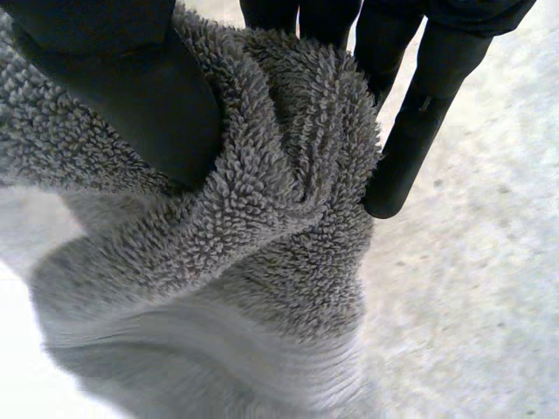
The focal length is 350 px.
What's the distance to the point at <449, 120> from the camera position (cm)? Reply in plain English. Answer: The point at <449, 120> has a depth from the camera of 59.6 centimetres.
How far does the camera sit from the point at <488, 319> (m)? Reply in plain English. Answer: From the viewpoint of this photo, the point at <488, 319> is 0.547 metres away.
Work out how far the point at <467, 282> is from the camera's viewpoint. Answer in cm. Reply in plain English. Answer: The point at <467, 282> appears at a camera distance of 55.7 centimetres.
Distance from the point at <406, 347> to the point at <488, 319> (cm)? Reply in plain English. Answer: The vector from the point at <488, 319> to the point at <406, 347> has a length of 13.9 centimetres.
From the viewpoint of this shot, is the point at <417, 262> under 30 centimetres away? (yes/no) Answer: No
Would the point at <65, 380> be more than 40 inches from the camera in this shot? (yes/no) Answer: No
